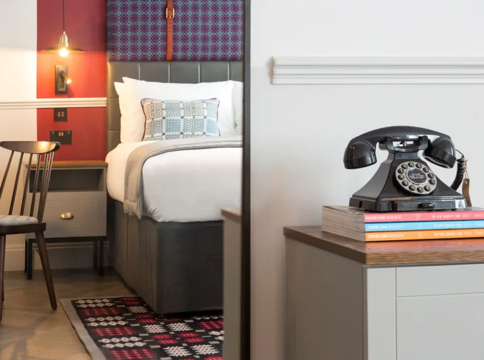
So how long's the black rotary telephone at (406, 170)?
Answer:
0.24 m
